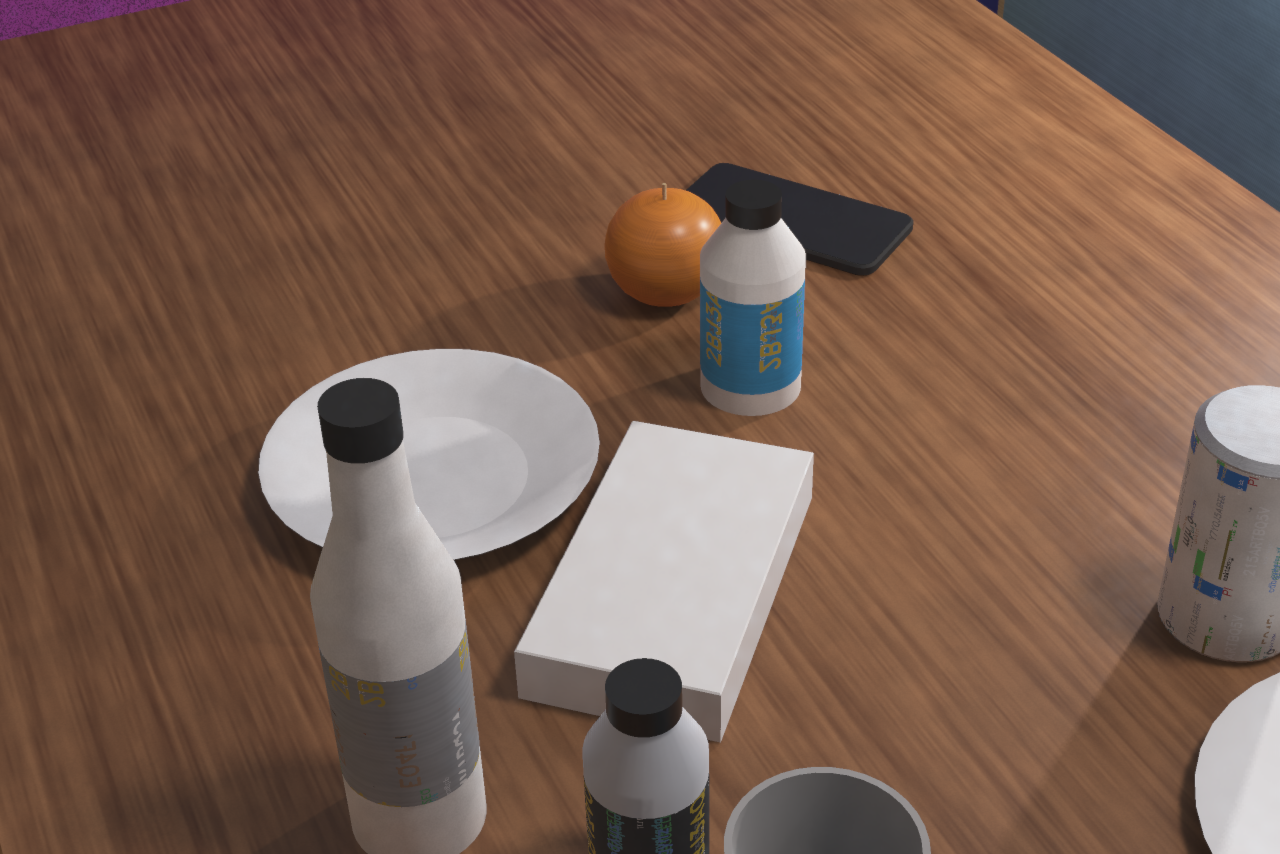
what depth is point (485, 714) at 876 mm.
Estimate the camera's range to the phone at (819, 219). 1195 mm.
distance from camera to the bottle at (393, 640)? 722 mm.
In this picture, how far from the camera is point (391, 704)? 744 mm.
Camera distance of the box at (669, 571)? 903 mm.
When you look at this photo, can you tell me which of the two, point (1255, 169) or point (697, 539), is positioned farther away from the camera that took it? Point (1255, 169).
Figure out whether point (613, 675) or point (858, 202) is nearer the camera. Point (613, 675).
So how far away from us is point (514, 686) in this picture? 890 mm.
